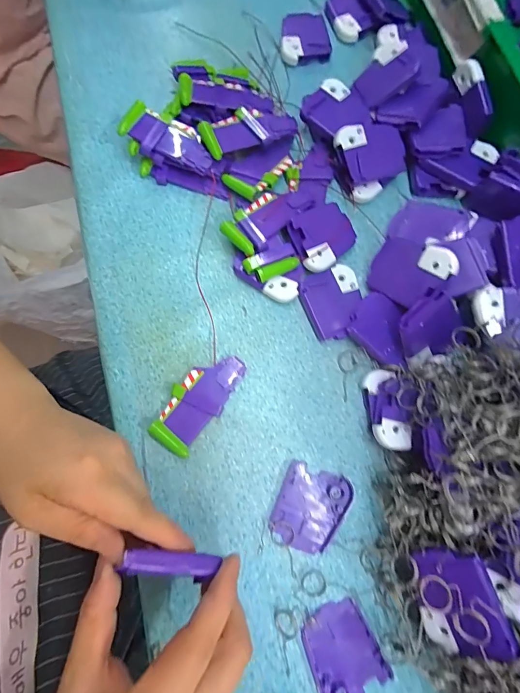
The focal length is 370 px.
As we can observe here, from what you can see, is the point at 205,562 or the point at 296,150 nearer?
the point at 205,562

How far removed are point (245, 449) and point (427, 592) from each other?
0.149 m

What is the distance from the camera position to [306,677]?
0.895 ft

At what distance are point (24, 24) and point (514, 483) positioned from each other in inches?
30.66

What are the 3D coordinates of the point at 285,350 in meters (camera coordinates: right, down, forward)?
(0.022, 0.002, 0.321)

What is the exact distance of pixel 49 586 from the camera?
269 mm

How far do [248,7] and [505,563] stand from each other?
1.832ft

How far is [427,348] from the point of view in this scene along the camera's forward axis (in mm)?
303

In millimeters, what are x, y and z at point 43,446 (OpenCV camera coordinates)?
(-123, 56, 204)

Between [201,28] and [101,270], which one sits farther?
[201,28]

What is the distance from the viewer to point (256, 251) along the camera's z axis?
1.027ft

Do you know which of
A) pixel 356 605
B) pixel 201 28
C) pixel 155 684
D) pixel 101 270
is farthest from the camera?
pixel 201 28

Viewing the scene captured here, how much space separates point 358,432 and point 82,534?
0.214 m

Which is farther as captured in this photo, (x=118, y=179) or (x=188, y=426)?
(x=118, y=179)

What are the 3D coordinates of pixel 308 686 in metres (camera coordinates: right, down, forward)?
(0.033, 0.240, 0.271)

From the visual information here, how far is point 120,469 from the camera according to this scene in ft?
0.691

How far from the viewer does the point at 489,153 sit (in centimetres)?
33.9

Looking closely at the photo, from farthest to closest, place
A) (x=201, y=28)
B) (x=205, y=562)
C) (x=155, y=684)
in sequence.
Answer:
(x=201, y=28) > (x=205, y=562) > (x=155, y=684)

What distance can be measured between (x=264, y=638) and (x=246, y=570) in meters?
0.045

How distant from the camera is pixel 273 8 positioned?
394 mm

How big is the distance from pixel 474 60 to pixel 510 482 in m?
0.356

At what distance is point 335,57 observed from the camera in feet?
1.255

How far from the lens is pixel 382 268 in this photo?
32.0 centimetres
